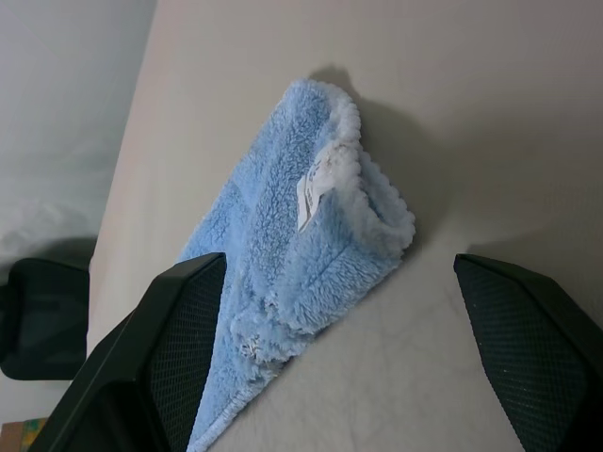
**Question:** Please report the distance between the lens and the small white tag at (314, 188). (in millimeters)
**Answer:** 102 millimeters

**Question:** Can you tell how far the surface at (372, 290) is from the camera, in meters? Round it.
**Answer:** 0.11 meters

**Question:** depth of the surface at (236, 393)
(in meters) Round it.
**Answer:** 0.16 meters

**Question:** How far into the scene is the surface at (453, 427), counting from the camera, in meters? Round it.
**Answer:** 0.09 meters

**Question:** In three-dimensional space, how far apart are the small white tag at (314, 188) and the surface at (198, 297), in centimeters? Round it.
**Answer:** 4 centimeters

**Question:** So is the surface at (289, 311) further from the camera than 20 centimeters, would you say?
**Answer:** Nope

